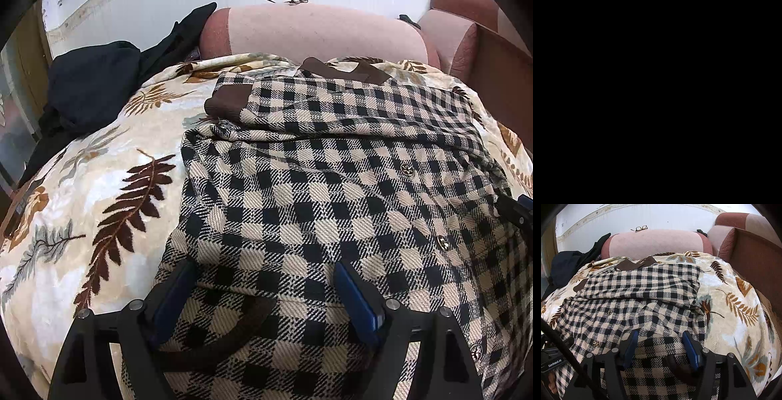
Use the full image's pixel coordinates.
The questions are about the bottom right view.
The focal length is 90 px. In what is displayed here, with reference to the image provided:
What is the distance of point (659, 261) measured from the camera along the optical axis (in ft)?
1.436

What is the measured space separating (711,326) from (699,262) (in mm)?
419

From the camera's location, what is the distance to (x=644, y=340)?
0.122 metres

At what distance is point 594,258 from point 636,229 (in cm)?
37.1

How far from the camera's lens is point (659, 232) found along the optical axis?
46.1 centimetres

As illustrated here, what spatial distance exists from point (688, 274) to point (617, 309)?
210 mm

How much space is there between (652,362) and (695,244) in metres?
0.663

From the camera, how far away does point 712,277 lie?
32.4 centimetres

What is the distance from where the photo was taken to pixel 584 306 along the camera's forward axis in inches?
8.14

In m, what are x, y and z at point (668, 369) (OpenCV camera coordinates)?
(0.010, 0.078, 0.098)

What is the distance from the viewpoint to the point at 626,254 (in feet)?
1.628

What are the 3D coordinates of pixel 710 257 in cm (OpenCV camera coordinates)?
(31.1, -30.7, 44.6)

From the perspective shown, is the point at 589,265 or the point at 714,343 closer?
the point at 714,343

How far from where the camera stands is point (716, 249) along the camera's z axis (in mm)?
488

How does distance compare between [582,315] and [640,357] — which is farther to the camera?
[582,315]

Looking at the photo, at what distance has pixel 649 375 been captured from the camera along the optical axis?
0.097 m
